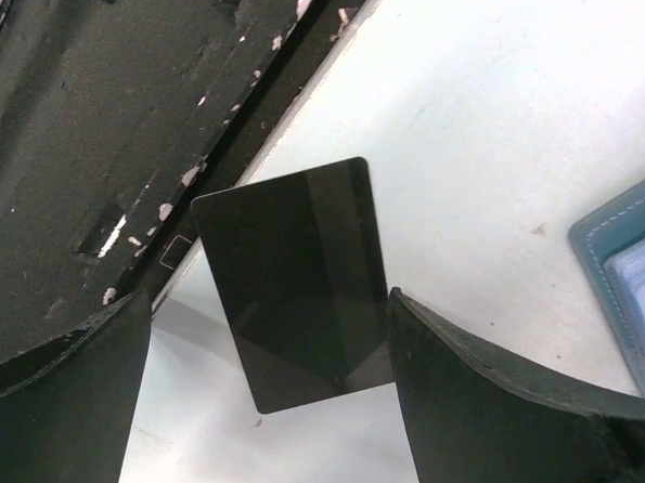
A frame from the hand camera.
distance camera pixel (560, 107)
14.6 cm
Depth estimate for pixel (302, 190), please.
14.0 cm
Looking at this photo, what's the depth of pixel (375, 191)?
14.4 cm
Please report the distance between the lens and pixel (407, 471).
19.3 cm
Is pixel (298, 126) in front of pixel (455, 429), as seen from the camera? (Y/N)
N
